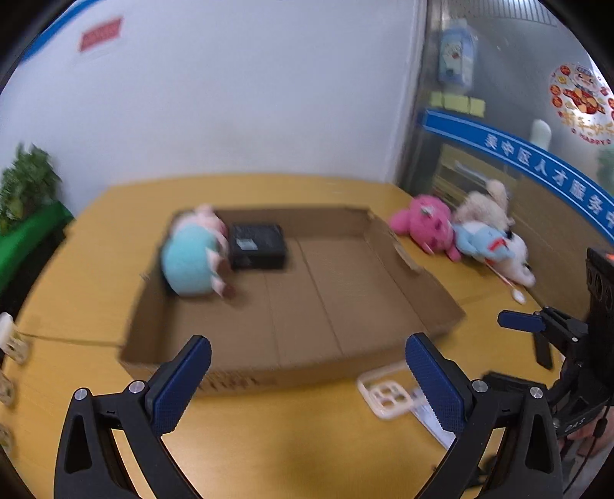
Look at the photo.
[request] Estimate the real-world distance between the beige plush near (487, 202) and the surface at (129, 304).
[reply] 936 mm.
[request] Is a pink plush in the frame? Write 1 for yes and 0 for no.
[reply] 1
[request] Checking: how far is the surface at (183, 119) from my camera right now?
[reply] 695 mm.
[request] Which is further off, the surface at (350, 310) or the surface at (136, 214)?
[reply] The surface at (136, 214).
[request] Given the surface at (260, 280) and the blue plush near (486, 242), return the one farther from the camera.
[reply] The blue plush near (486, 242).
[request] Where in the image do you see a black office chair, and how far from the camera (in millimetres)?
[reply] No black office chair visible.
